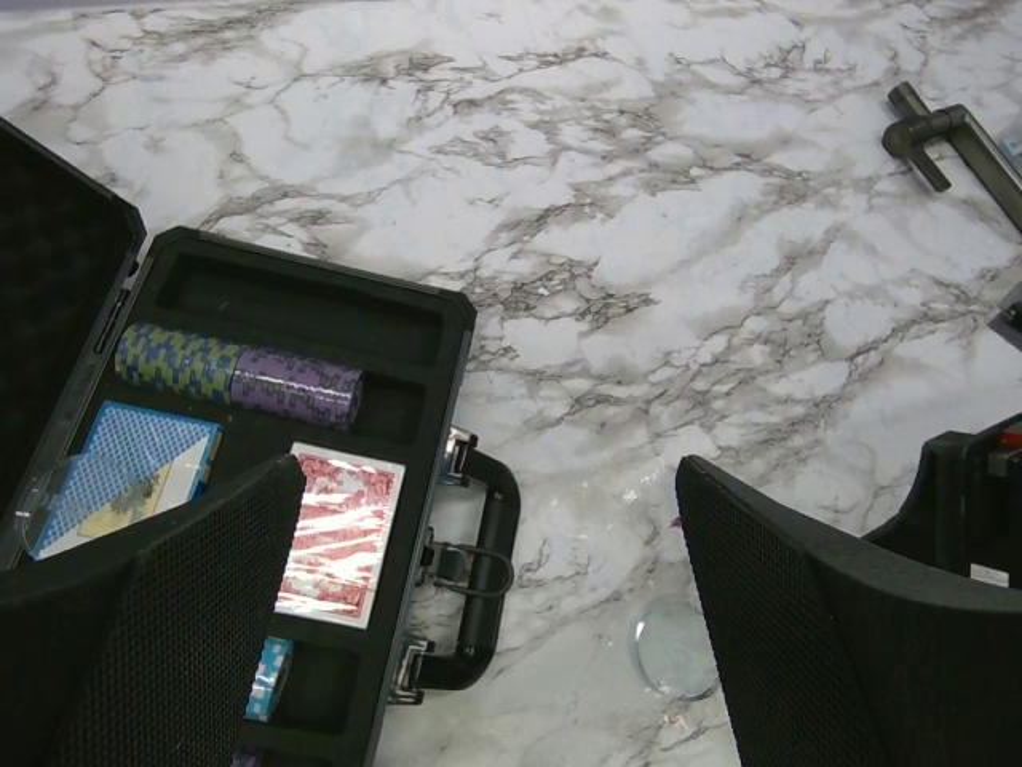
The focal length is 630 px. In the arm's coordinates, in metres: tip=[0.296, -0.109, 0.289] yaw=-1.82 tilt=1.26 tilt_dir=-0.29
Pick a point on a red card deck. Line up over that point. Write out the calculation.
Red card deck: at (339, 528)
Spot straight below the gripper: (443, 573)
Gap right in the image ≈ -0.060 m
Gap up in the image ≈ 0.019 m
Image right, in the arm's axes = (cos(yaw), sin(yaw)) = (cos(-1.82), sin(-1.82)) = (-0.247, -0.969)
Image up, in the arm's axes = (-sin(yaw), cos(yaw)) = (0.969, -0.247)
Move = gap right × image right + gap up × image up = -0.060 × (-0.247, -0.969) + 0.019 × (0.969, -0.247) = (0.033, 0.053) m
Goal = tip + move = (0.296, -0.109) + (0.033, 0.053) = (0.329, -0.056) m
Distance to move = √(0.033² + 0.053²) = 0.062 m
Lined up before moving (within 0.02 m)? 0.062 ≥ 0.02, so no
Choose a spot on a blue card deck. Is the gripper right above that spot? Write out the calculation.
Blue card deck: at (120, 480)
Spot straight below the gripper: (443, 573)
Gap right in the image ≈ -0.175 m
Gap up in the image ≈ 0.039 m
Image right, in the arm's axes = (cos(yaw), sin(yaw)) = (cos(-1.82), sin(-1.82)) = (-0.247, -0.969)
Image up, in the arm's axes = (-sin(yaw), cos(yaw)) = (0.969, -0.247)
Move = gap right × image right + gap up × image up = -0.175 × (-0.247, -0.969) + 0.039 × (0.969, -0.247) = (0.081, 0.160) m
Goal = tip + move = (0.296, -0.109) + (0.081, 0.160) = (0.377, 0.051) m
Distance to move = √(0.081² + 0.160²) = 0.179 m
Lined up (within 0.02 m)? 0.179 ≥ 0.02, so no
